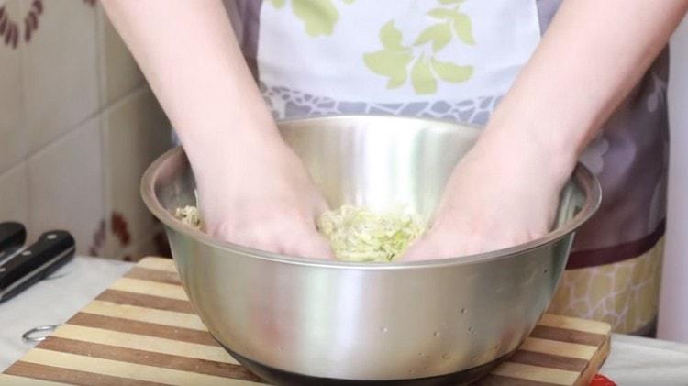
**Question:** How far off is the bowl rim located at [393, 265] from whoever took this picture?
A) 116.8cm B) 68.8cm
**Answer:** A

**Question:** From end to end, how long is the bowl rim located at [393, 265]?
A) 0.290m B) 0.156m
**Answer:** A

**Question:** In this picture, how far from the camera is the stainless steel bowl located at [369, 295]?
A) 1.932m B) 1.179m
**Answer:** B

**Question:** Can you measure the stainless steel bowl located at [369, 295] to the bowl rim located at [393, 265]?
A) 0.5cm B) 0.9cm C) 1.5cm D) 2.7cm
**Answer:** D

